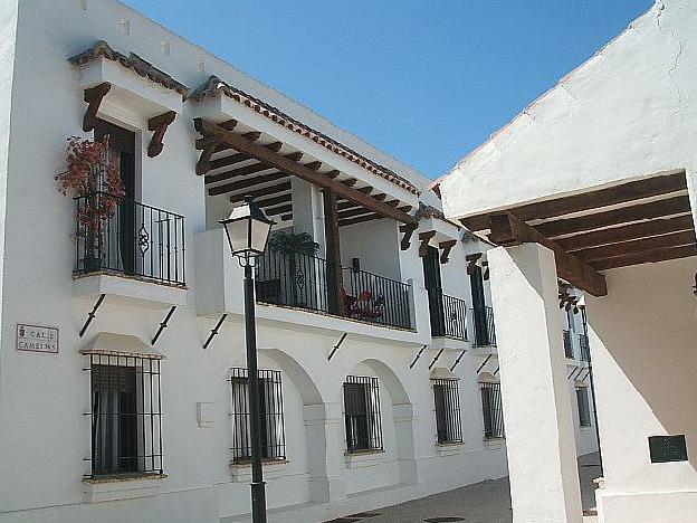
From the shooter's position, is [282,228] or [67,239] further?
[282,228]

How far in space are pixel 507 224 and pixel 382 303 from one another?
10071 mm

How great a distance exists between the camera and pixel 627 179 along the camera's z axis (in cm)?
549

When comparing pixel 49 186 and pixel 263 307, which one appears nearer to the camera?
pixel 49 186

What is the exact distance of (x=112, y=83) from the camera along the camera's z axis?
9.99 metres

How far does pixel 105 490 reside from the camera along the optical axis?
924 centimetres

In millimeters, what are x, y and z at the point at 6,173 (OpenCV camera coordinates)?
(-3798, -973, 9104)

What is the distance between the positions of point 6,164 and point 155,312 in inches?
101

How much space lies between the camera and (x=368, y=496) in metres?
14.4

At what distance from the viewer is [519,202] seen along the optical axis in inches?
233

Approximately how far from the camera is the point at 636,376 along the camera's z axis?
9.02 meters

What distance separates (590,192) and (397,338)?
1000 cm

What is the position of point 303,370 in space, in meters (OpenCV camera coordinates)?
(-0.73, 1.77, 13.32)

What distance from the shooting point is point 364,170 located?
1509cm

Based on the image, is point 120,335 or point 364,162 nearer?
point 120,335

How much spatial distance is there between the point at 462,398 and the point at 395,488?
12.8ft

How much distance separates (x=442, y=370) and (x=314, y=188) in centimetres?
577

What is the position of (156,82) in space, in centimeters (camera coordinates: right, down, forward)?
(-248, -232, 1063)

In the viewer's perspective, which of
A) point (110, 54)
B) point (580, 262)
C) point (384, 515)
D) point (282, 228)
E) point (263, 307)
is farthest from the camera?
point (282, 228)

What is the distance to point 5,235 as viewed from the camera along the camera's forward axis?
352 inches

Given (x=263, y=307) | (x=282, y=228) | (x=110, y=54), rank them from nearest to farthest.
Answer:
(x=110, y=54)
(x=263, y=307)
(x=282, y=228)

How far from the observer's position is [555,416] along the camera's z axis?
19.7ft

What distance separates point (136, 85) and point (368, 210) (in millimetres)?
7021
